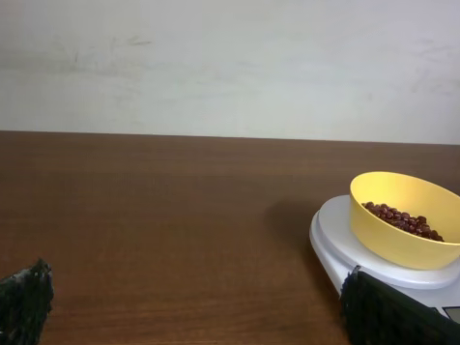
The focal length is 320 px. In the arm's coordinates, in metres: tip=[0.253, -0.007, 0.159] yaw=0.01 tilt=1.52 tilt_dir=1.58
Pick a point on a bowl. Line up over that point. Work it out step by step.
Bowl: pixel (415, 245)
Spot straight below the gripper: below the image
Error right in the image ≈ 0.188 m
Error up in the image ≈ 0.138 m
Image right, in the arm's axes = (cos(yaw), sin(yaw)) = (cos(0.01), sin(0.01)) = (1.000, 0.010)
Image up, in the arm's axes = (-sin(yaw), cos(yaw)) = (-0.010, 1.000)
Move = error right * image right + error up * image up = 0.188 * (1.000, 0.010) + 0.138 * (-0.010, 1.000) = (0.187, 0.140) m
New position = tip + move = (0.253, -0.007) + (0.187, 0.140) = (0.440, 0.133) m
Distance to move = sqrt(0.187^2 + 0.140^2) = 0.234 m
Lined up before moving (within 0.02 m)? 0.234 >= 0.02, so no
